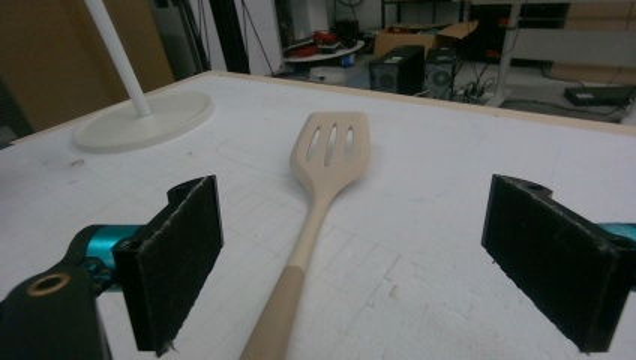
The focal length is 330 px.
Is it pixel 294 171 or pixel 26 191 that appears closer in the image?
pixel 294 171

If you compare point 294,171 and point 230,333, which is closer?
point 230,333

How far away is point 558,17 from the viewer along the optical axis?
167.5 centimetres

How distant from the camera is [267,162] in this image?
36.5 centimetres

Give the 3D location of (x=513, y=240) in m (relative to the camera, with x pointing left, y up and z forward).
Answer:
(-0.052, -0.016, 0.087)

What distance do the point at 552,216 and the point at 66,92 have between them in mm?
1902

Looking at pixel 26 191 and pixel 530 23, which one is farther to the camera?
pixel 530 23

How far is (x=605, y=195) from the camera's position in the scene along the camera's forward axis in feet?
0.847

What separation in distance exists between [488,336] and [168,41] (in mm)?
2346

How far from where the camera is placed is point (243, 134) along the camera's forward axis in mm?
436

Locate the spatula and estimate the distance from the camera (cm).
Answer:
(315, 218), 26.7 cm

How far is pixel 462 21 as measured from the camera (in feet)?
8.443

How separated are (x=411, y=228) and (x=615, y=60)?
182.2cm

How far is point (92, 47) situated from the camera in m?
1.518

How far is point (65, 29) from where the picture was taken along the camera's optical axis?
142.9 cm

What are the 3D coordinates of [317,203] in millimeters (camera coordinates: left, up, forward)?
(1, -20, 279)

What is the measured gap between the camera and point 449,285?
20.8cm

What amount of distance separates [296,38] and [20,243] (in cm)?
314.5
